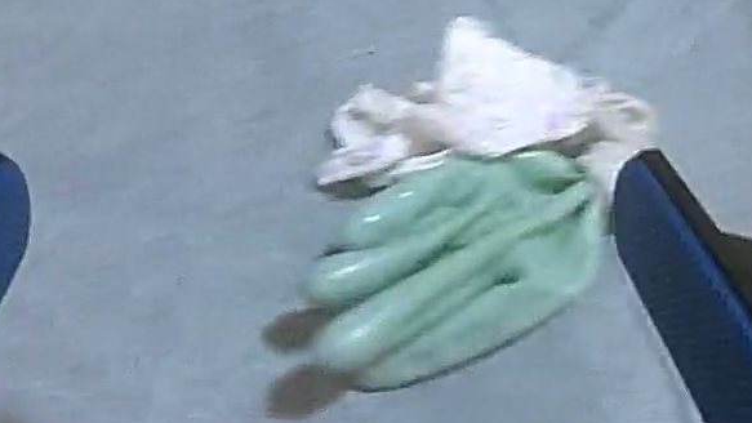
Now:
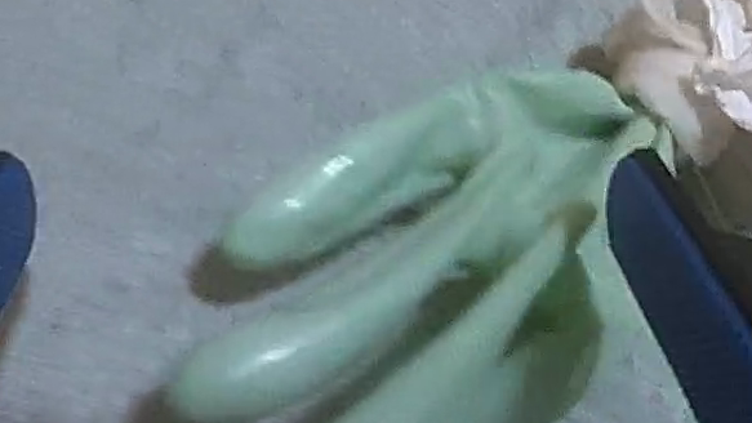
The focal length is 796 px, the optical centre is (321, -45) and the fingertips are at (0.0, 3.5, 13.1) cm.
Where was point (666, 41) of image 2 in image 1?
[616, 140]
